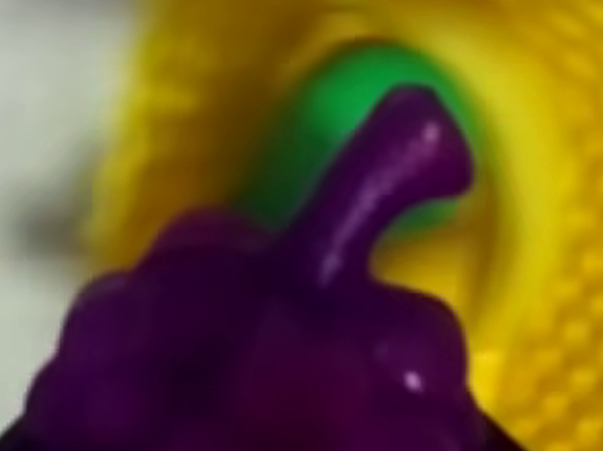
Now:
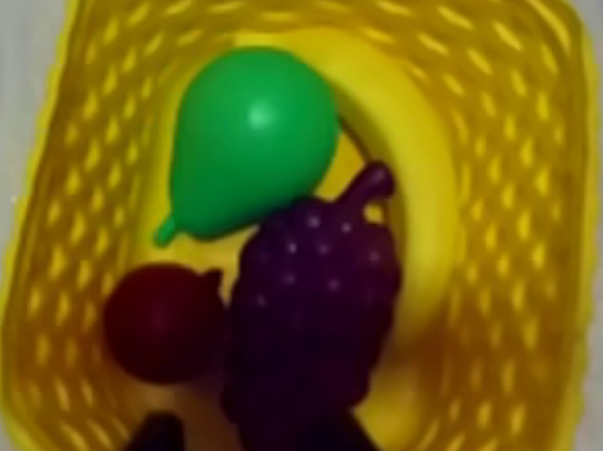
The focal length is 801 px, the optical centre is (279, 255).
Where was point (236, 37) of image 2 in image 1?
out of view
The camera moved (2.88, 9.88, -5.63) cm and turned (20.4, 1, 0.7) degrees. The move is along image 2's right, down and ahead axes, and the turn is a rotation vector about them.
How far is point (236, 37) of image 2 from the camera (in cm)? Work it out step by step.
In image 1: out of view, so can't triangulate
Estimated depth ≈ 32.8 cm
